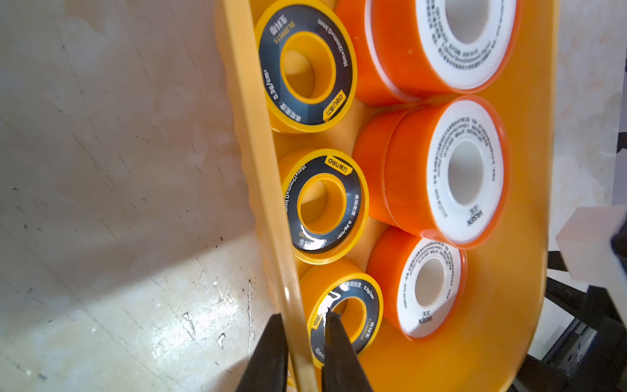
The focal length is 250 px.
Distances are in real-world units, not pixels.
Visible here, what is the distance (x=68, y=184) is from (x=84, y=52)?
1.78 inches

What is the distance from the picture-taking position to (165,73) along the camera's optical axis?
9.8 centimetres

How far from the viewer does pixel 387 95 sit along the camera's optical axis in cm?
13.3

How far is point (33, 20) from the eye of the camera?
7.6cm

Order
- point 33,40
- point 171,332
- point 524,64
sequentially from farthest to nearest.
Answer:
point 524,64, point 171,332, point 33,40

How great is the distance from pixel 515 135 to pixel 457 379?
5.56 inches

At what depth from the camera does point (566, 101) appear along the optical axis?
30.1cm

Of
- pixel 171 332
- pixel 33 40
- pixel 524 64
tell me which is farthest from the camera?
pixel 524 64

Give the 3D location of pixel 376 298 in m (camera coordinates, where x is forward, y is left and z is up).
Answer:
(0.153, -0.037, -0.057)

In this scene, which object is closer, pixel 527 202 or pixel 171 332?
pixel 171 332

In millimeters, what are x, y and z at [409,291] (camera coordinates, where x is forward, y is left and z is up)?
(161, -59, -55)

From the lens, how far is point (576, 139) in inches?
13.02

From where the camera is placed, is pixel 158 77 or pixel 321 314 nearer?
pixel 158 77

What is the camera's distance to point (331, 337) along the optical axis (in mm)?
81

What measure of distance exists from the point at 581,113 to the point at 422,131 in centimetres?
35.5

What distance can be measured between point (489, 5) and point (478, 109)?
4.4cm

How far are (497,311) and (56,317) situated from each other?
240 mm

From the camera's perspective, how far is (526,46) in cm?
14.0

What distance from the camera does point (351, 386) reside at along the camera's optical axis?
0.209ft

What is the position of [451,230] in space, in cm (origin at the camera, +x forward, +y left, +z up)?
(13.1, -6.9, -1.6)

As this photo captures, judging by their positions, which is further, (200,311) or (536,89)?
(536,89)

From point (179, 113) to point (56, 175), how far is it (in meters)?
0.05

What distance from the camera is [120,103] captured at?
9.2cm
